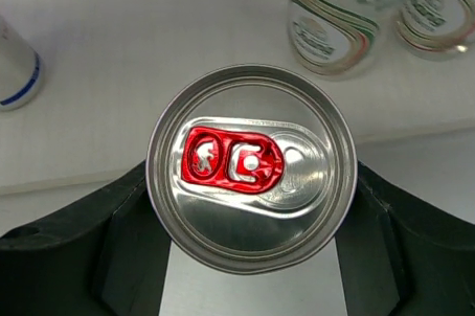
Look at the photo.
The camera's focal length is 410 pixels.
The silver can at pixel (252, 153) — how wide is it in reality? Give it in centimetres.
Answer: 5.2 cm
